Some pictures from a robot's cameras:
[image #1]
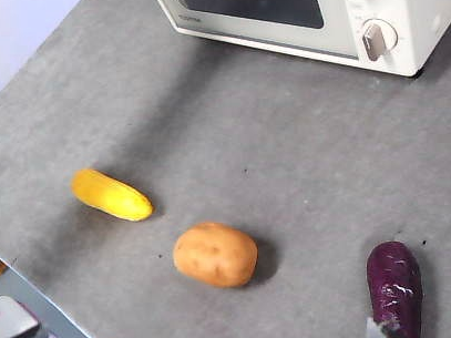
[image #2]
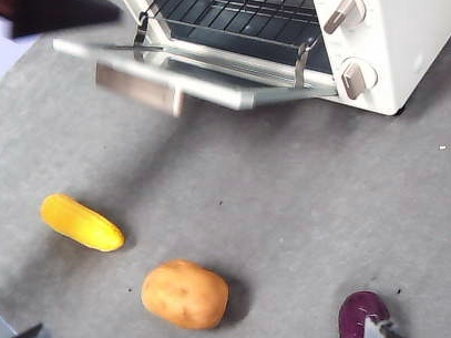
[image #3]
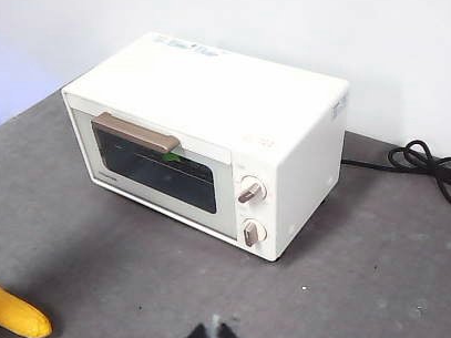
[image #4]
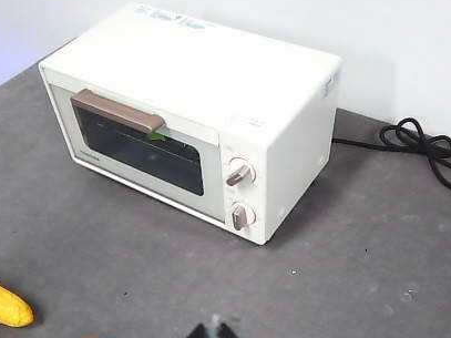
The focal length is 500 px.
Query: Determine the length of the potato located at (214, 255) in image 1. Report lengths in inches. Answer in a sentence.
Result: My estimate is 3.3 inches.
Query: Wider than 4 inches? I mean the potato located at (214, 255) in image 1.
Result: Nope
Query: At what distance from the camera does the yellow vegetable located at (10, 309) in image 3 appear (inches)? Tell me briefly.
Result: Roughly 26.1 inches from the viewpoint.
